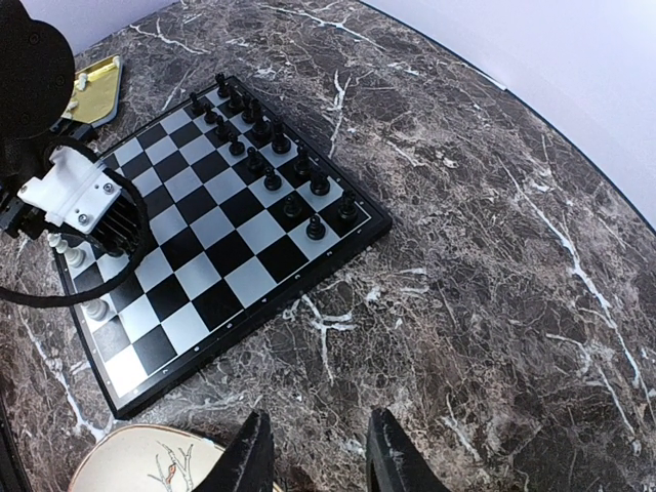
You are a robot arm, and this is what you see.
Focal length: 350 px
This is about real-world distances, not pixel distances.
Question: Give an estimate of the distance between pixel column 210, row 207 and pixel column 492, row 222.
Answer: About 0.262 m

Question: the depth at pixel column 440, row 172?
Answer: About 0.333 m

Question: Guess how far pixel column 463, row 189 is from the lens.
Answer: About 0.323 m

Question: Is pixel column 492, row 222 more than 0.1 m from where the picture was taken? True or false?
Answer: True

